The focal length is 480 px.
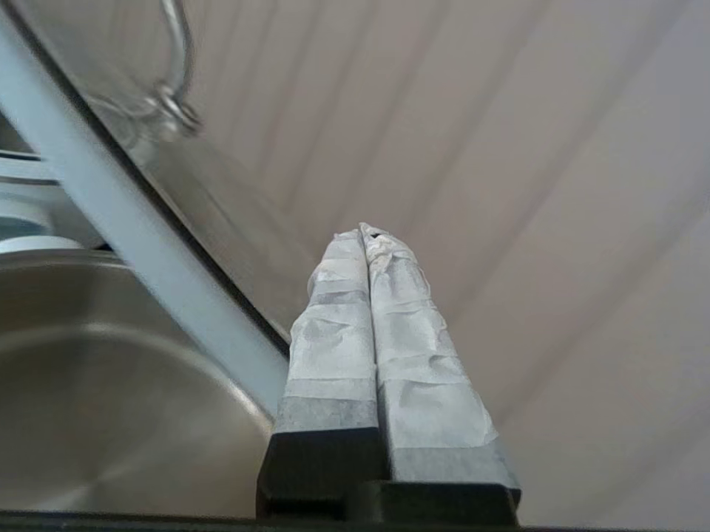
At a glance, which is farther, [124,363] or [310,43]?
[310,43]

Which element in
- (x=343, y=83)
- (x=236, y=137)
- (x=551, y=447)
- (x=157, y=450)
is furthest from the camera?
(x=236, y=137)

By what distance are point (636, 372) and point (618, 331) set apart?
0.079ft

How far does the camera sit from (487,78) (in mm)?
335

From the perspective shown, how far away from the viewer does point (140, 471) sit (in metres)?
0.344

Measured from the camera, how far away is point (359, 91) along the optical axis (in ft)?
1.385

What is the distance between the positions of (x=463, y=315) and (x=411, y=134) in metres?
0.150

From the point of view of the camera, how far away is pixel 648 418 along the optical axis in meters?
0.272

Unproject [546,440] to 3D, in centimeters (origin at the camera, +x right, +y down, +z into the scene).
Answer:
(12.4, 11.3, 31.3)

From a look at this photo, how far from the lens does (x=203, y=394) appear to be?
412 millimetres

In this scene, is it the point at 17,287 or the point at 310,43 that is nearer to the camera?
the point at 17,287

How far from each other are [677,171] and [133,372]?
1.355 feet

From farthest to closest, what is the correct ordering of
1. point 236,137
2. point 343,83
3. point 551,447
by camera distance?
point 236,137 > point 343,83 > point 551,447

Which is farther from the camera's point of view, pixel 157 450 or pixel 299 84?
pixel 299 84

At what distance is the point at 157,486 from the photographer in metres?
0.342

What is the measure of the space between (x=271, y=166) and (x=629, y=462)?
414 millimetres

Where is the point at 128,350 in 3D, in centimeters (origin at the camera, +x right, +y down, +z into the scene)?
(-20.2, 7.5, 40.6)

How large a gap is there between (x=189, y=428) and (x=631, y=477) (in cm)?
31.6

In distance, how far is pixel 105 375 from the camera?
383 millimetres

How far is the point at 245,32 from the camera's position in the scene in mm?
545

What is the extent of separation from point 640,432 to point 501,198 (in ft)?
0.537

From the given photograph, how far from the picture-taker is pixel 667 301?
264 mm

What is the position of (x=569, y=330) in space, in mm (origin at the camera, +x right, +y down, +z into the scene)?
(132, 40, 301)
